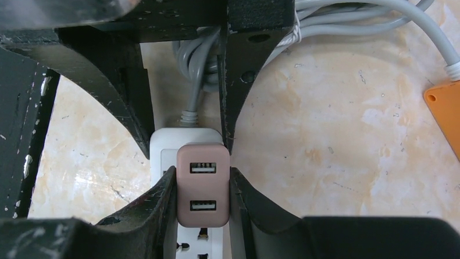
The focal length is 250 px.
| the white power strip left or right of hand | left |
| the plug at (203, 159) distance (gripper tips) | 3.1 cm |
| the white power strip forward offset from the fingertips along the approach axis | 2.3 cm |
